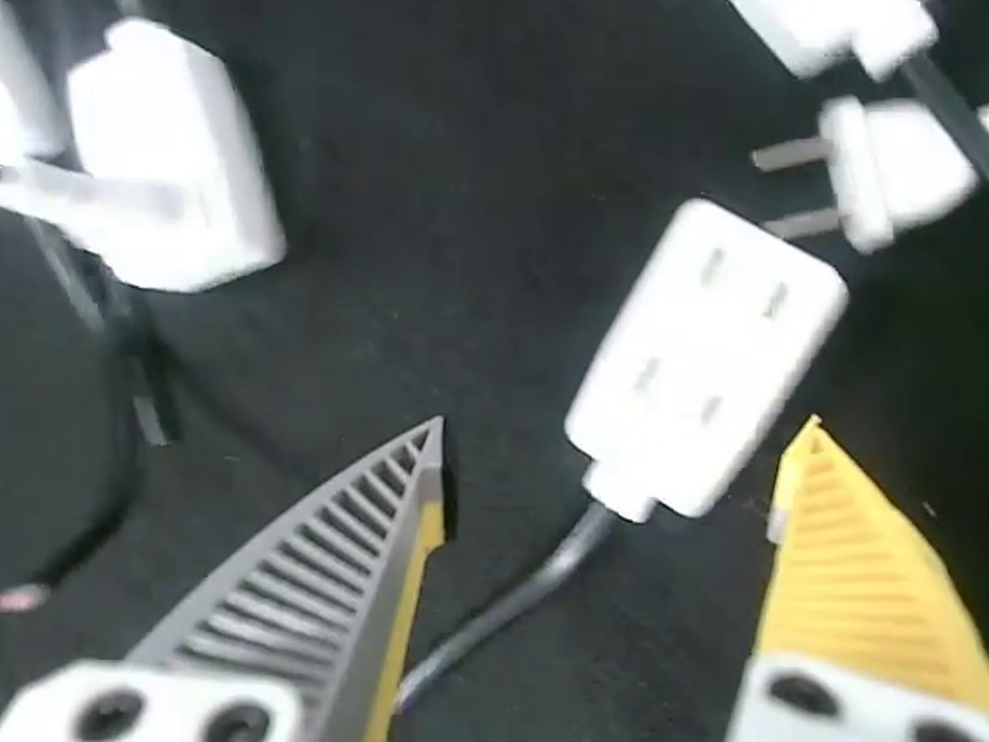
the white two-slot outlet socket width, estimated:
3.2 cm
the white two-slot outlet socket major axis length:
4.8 cm
sensor-to-white two-slot outlet socket distance:
13.5 cm
